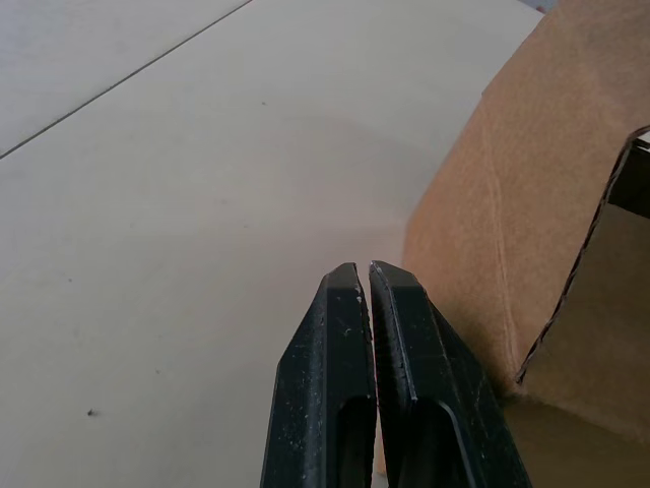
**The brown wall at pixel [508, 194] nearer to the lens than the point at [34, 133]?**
yes

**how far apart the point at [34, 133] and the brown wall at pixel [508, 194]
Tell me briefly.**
Straight-line distance, the point at [34, 133] to the brown wall at pixel [508, 194]: 16.2 centimeters.

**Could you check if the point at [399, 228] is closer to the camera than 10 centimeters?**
no

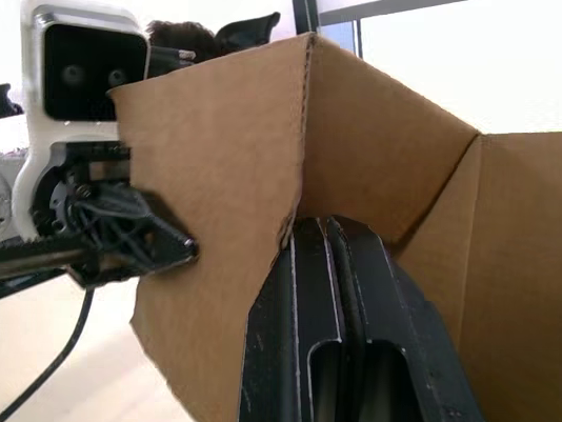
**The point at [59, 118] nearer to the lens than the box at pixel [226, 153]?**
no

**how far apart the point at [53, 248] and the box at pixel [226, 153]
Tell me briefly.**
Straight-line distance, the point at [53, 248] to the box at pixel [226, 153]: 9.4 centimeters.

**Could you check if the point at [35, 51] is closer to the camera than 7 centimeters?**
no

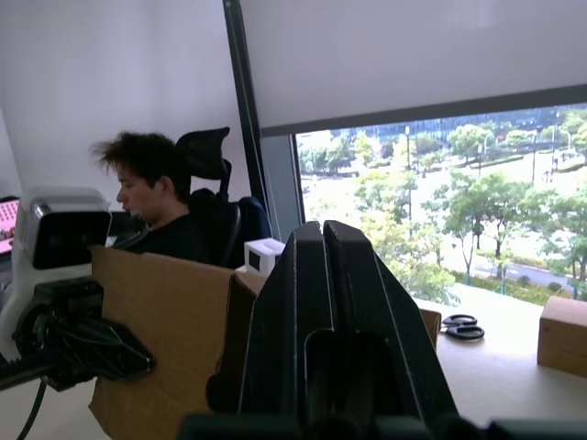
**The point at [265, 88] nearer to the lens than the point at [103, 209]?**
no

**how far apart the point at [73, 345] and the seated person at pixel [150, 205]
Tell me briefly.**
Straight-line distance, the point at [73, 345] to the seated person at pixel [150, 205]: 75.0 centimeters.

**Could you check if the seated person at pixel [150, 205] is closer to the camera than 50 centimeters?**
no

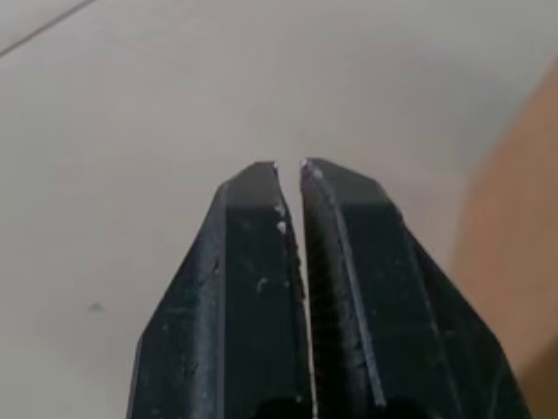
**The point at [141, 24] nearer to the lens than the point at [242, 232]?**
no

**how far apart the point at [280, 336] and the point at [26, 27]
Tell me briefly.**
Straight-line distance, the point at [280, 336] to the point at [26, 27]: 18.4 centimeters.

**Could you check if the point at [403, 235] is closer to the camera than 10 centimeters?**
yes

